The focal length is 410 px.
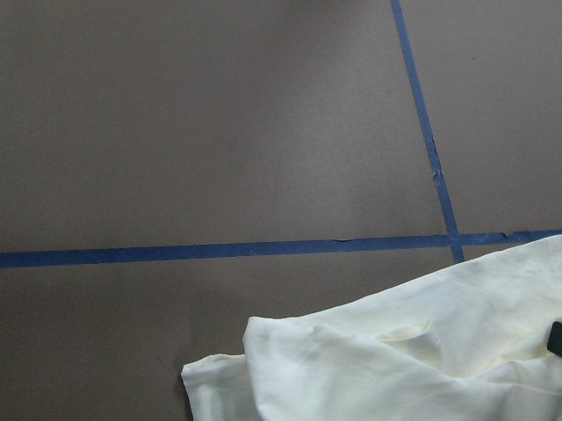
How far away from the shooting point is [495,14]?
0.436 m

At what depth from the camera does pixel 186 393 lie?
25.9cm

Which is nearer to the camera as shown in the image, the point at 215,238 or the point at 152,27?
the point at 215,238

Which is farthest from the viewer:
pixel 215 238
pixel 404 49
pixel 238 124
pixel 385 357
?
pixel 404 49

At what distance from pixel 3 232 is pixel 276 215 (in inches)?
7.28

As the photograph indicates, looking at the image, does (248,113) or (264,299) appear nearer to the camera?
(264,299)

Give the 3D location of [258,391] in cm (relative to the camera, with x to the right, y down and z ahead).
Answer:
(-1.4, 10.8, 24.7)

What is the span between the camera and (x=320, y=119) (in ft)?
1.139

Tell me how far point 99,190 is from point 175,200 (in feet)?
0.174

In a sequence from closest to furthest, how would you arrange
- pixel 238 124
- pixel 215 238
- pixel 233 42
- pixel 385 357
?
pixel 385 357 → pixel 215 238 → pixel 238 124 → pixel 233 42

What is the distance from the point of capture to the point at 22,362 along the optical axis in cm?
24.7

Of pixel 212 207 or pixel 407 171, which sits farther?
pixel 407 171

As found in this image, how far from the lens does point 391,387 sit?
0.882ft

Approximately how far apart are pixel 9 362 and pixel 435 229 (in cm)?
31.4

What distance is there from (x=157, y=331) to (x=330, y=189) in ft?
0.541

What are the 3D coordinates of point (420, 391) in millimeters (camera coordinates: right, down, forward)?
(92, 119, 271)

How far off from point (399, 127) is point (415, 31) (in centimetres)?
11.7

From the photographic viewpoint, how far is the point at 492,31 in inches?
16.77

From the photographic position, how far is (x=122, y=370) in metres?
0.256

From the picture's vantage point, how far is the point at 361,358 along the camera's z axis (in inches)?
10.63

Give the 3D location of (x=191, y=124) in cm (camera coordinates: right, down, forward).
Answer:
(-7.1, -7.0, 32.4)

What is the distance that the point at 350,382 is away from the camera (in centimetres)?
26.6

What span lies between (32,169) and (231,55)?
0.181m
